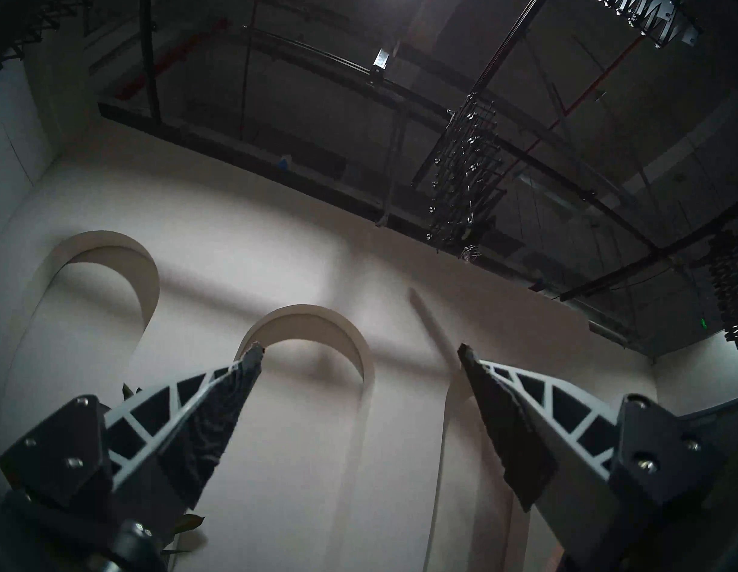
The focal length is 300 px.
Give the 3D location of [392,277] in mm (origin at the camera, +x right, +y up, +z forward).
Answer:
(166, 63, 2084)

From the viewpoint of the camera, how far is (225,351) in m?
1.499

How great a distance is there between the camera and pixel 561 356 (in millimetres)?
2378

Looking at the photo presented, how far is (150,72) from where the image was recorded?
51.41 inches

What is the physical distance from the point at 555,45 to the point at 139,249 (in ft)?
11.630

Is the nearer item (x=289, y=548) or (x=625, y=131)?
(x=289, y=548)

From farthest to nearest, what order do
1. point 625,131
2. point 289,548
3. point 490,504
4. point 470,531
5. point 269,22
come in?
point 625,131
point 269,22
point 490,504
point 470,531
point 289,548

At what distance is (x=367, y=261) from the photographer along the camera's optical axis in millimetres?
2060

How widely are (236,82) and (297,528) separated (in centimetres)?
423.5

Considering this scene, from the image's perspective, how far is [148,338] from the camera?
4.515 ft

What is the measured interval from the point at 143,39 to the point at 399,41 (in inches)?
73.54

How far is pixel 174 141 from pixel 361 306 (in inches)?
71.60

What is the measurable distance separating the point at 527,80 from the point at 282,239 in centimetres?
270.8

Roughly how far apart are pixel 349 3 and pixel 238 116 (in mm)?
2114

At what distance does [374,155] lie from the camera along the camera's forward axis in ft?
11.796

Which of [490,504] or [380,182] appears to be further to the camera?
[380,182]

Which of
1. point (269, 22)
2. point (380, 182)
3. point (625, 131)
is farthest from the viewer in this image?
point (380, 182)

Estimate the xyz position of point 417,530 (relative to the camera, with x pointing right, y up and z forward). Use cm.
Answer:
(26.6, -134.2, 145.0)

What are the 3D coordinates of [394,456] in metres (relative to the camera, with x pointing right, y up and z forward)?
(0.145, -0.954, 1.586)

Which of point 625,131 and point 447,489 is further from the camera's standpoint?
point 625,131

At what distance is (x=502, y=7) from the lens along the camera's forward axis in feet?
5.800

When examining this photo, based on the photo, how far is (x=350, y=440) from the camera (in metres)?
1.714

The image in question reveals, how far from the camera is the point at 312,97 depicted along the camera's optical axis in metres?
3.107
